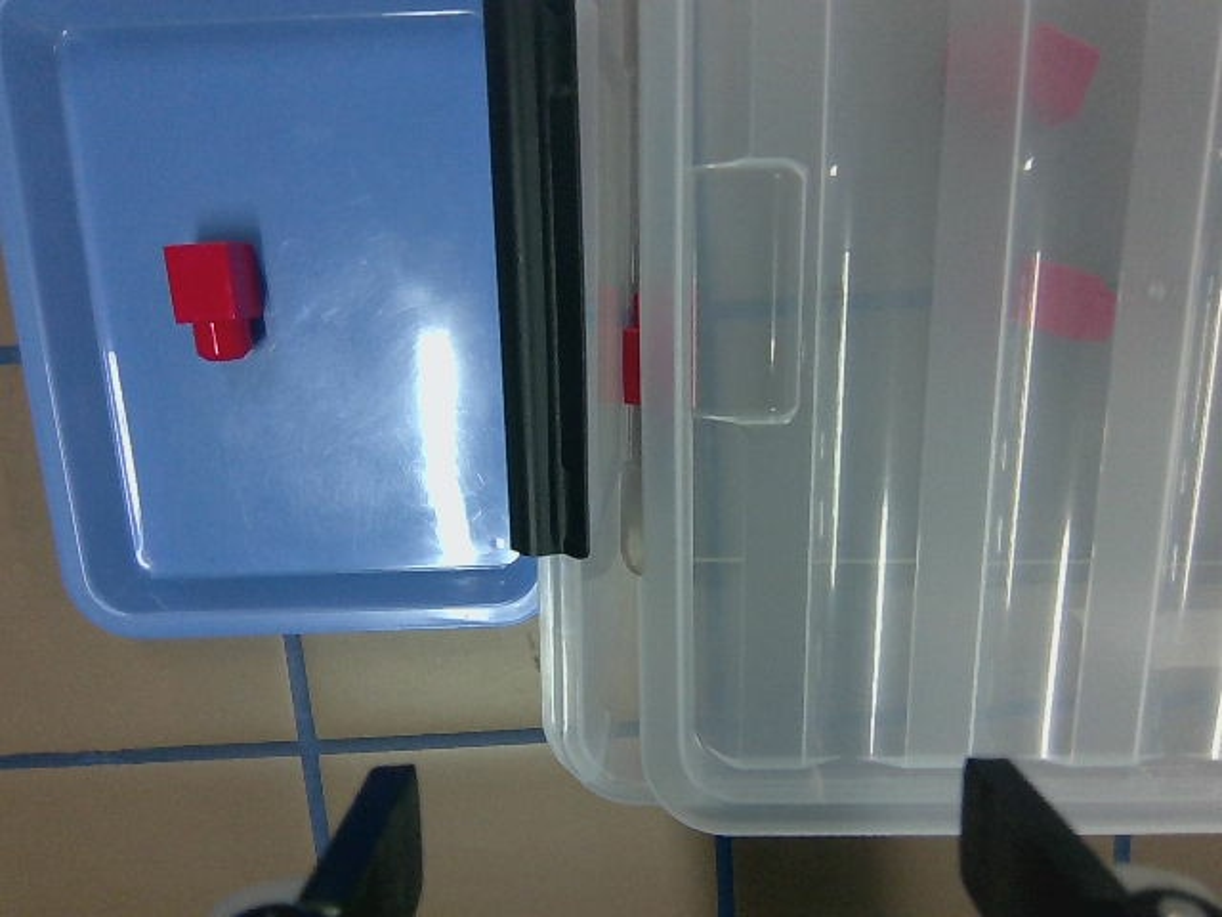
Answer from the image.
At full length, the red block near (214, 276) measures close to six centimetres.
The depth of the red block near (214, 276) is forty-three centimetres.
